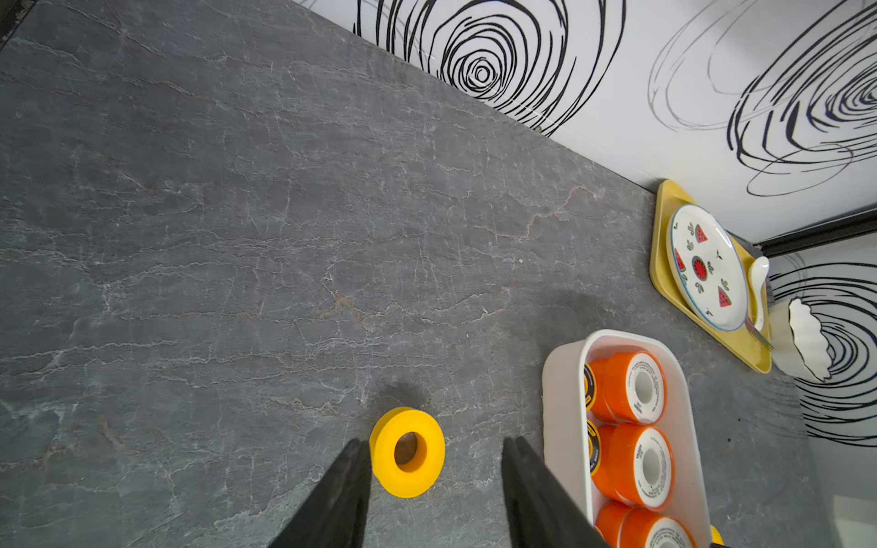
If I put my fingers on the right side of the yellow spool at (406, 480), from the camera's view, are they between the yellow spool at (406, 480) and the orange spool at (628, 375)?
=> yes
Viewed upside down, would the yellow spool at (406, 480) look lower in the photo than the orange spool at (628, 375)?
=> no
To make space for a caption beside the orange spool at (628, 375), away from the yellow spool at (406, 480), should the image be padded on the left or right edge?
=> right
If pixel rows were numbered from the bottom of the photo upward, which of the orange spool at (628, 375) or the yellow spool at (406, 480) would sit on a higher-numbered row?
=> the orange spool
